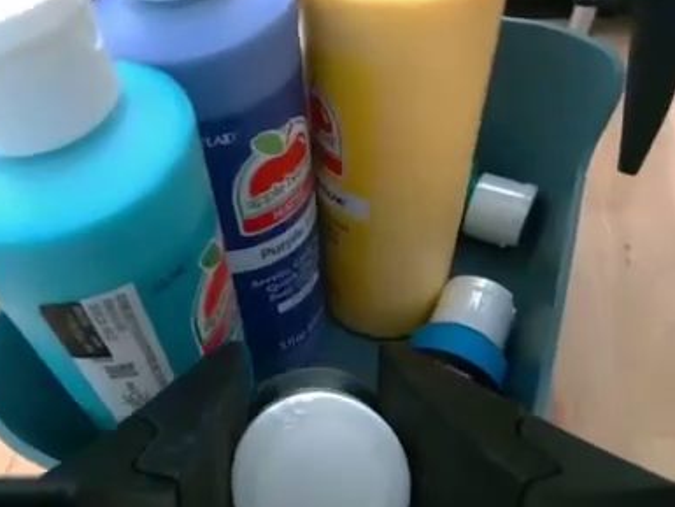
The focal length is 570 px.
Prompt: The arm nudges the paint bottle at pixel (65, 188) directly toward the yellow bottle at pixel (404, 7). In which image direction does the paint bottle at pixel (65, 188) move, left or right?
Response: Right

Prompt: Imagine a barrier running down the right edge of the frame. Which would be nearer to it sideways, the paint bottle at pixel (65, 188) or the yellow bottle at pixel (404, 7)?
Response: The yellow bottle

